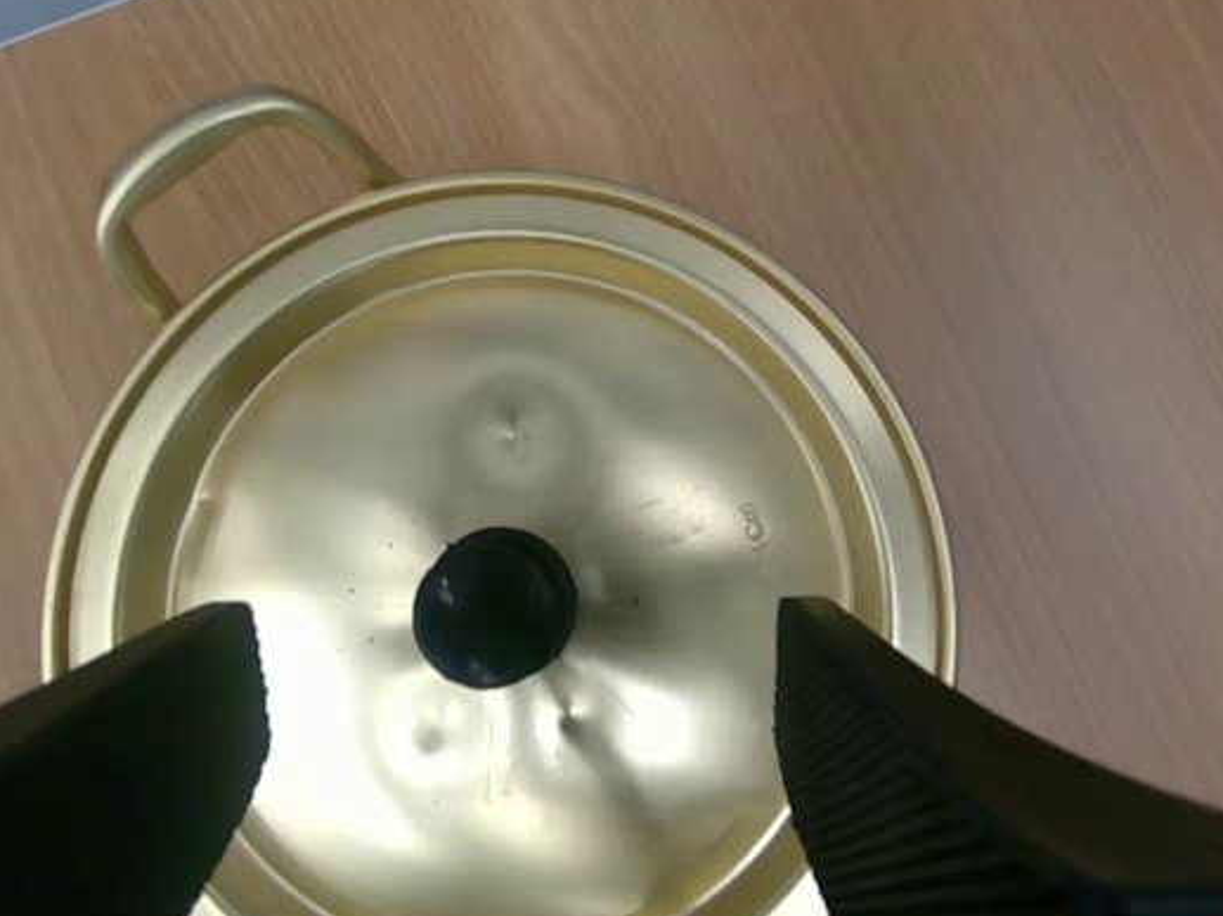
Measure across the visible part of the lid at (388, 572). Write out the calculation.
Actual size ≈ 17.8 cm
Endpoints: (53, 572), (947, 572)
Apparent size = 947 - 53 = 894 px
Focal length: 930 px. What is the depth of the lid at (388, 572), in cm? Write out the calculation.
Depth = focal length * actual size / apparent size = 930 * 17.8 / 894 = 18.5 cm
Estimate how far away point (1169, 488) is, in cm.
27.8
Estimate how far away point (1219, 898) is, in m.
0.049
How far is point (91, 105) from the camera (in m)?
0.294
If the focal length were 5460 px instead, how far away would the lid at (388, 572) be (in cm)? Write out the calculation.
Depth = focal length * actual size / apparent size = 5460 * 17.8 / 894 = 108.7 cm
